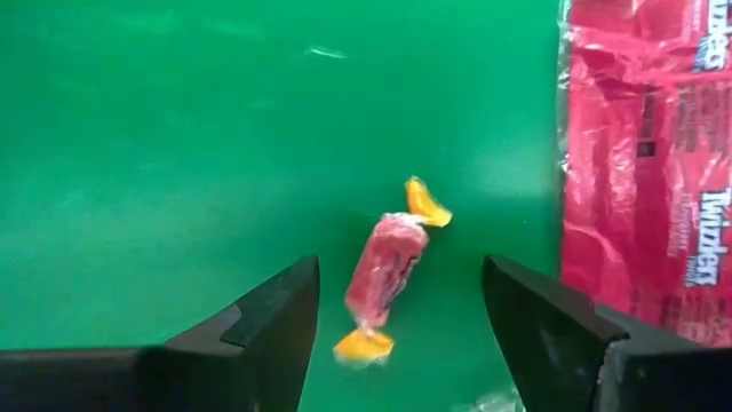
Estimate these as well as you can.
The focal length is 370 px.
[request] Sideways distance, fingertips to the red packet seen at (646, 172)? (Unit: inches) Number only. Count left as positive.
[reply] -2.6
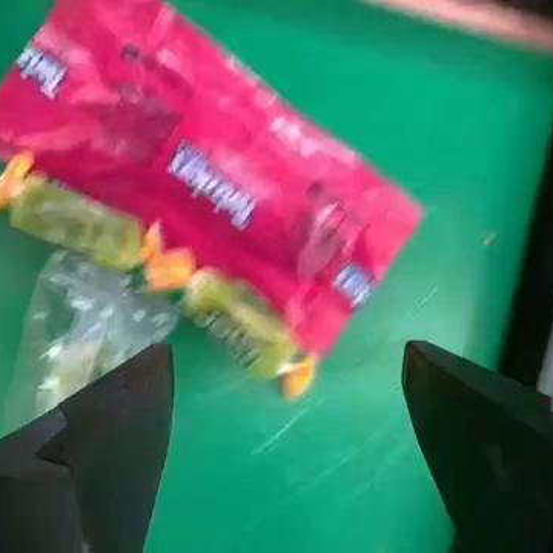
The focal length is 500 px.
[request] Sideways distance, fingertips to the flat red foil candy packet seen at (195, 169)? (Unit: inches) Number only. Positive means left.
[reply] +1.0
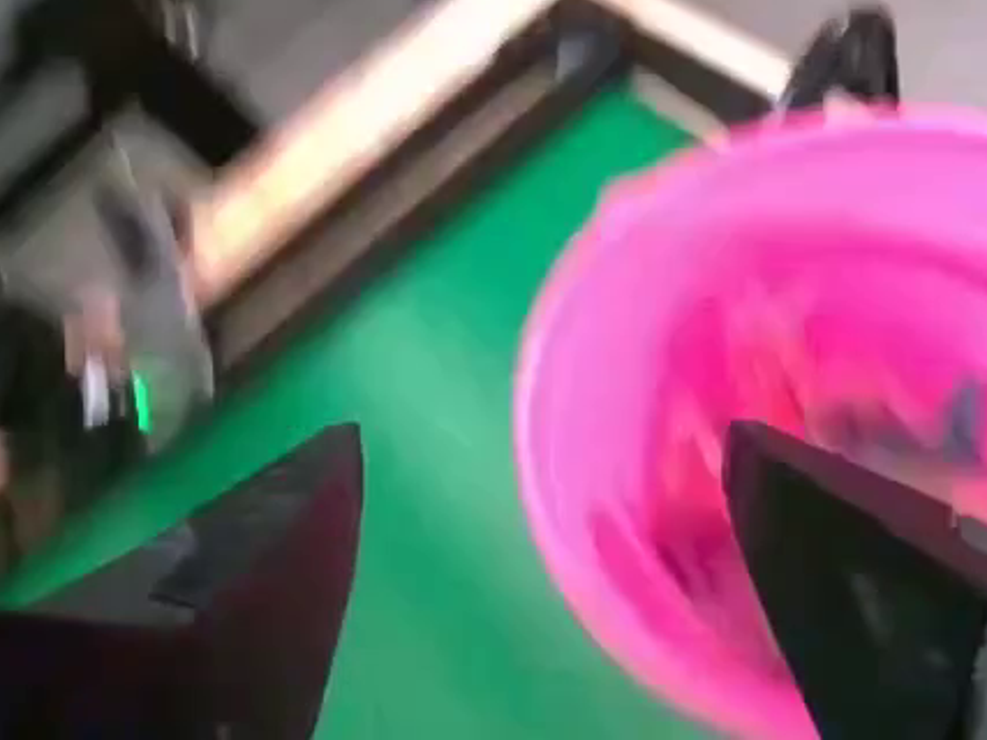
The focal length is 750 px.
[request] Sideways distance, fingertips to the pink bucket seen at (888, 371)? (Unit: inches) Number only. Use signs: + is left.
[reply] -4.6
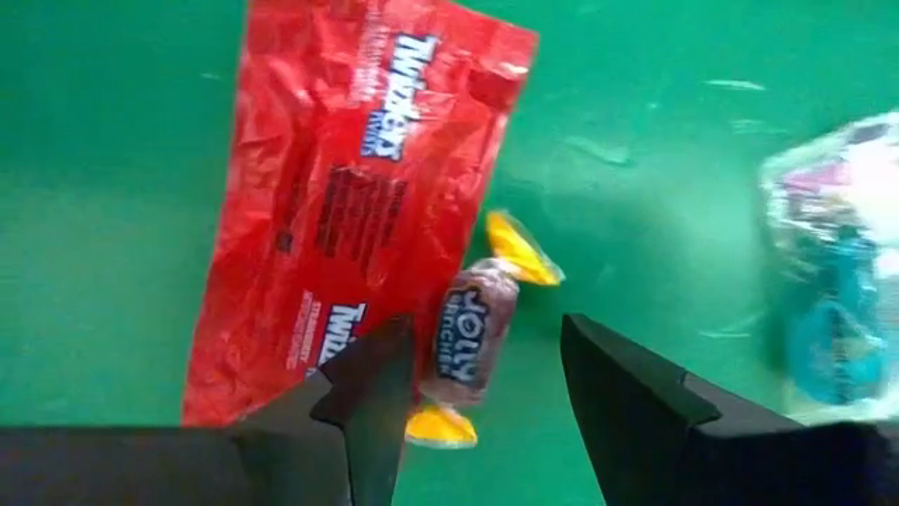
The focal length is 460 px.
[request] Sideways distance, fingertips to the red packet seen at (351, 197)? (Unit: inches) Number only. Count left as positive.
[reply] +1.2
